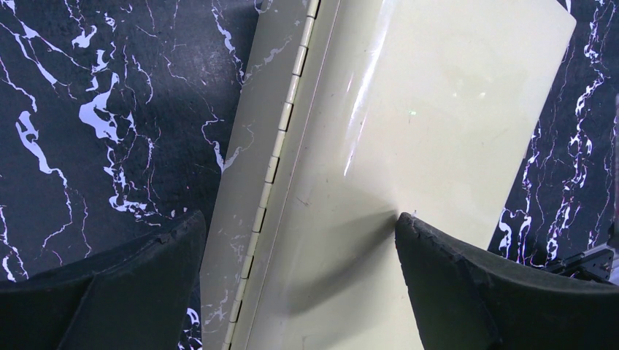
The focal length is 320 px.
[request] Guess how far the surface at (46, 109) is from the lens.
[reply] 25.4 cm.
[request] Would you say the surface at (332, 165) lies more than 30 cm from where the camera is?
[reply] No.
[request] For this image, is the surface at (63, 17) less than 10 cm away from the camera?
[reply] No.
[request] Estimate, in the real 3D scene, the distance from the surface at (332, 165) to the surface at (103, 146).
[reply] 24.1 cm.
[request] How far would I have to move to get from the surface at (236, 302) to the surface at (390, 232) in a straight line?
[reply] 8.1 cm.
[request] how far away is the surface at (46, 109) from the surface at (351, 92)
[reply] 26.7 cm.
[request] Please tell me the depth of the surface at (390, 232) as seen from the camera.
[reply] 14.8 cm.
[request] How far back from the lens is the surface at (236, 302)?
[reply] 15.1 cm.
